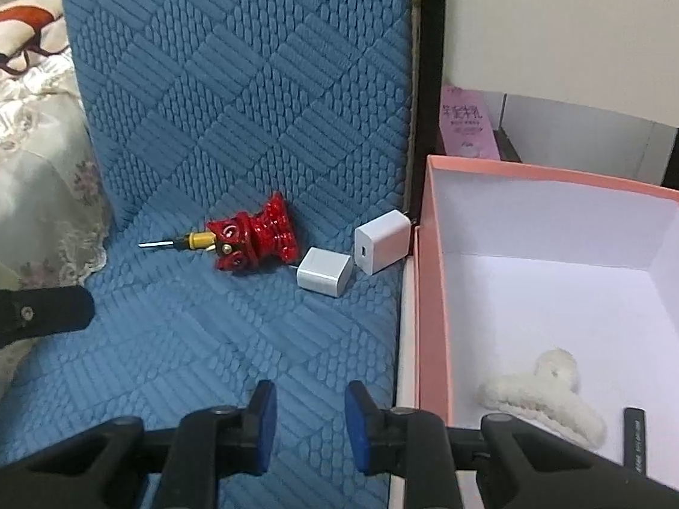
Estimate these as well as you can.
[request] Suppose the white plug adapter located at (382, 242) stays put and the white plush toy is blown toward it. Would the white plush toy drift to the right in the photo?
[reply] No
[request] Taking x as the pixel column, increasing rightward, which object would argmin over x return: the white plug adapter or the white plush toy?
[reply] The white plug adapter
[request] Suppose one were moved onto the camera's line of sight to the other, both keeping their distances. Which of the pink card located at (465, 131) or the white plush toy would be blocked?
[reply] The pink card
